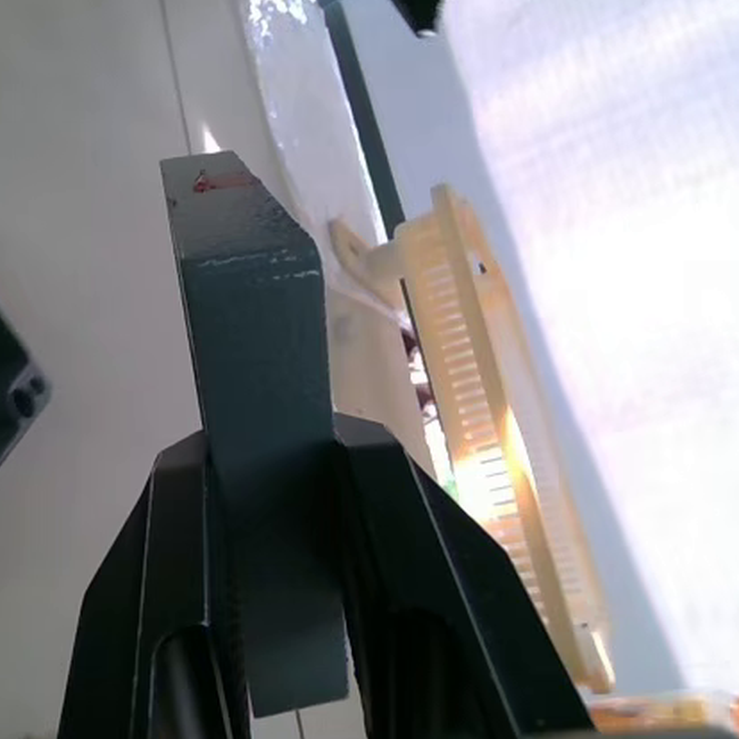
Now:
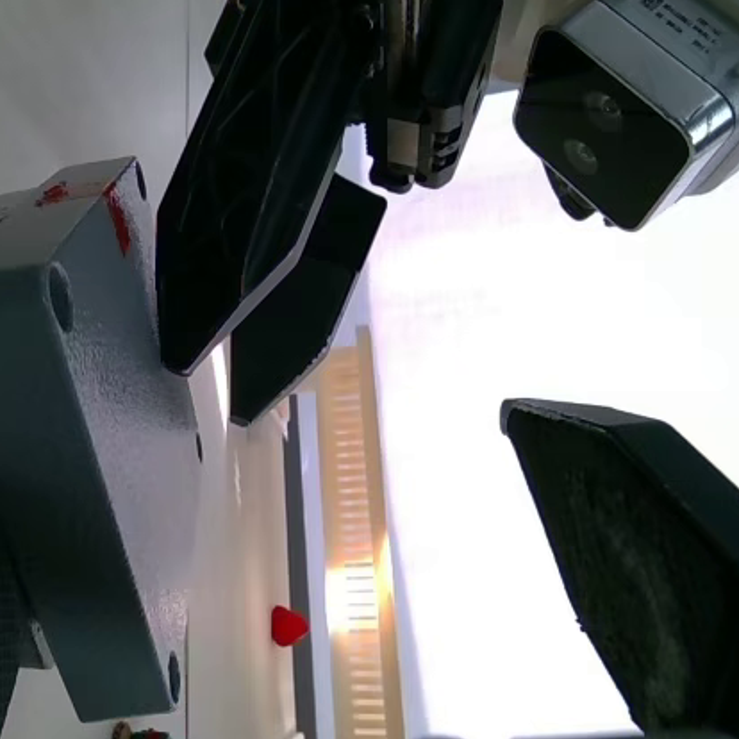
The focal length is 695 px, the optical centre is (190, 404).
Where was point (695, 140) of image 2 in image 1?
out of view
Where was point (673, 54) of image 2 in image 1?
out of view
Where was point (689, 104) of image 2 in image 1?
out of view
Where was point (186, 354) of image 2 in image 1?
moved
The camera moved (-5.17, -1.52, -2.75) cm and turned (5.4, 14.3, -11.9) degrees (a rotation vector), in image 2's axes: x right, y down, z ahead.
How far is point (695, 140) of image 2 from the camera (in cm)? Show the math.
In image 1: out of view, so can't triangulate
Depth ≈ 12.1 cm
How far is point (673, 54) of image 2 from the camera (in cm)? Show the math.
In image 1: out of view, so can't triangulate
Depth ≈ 12.2 cm
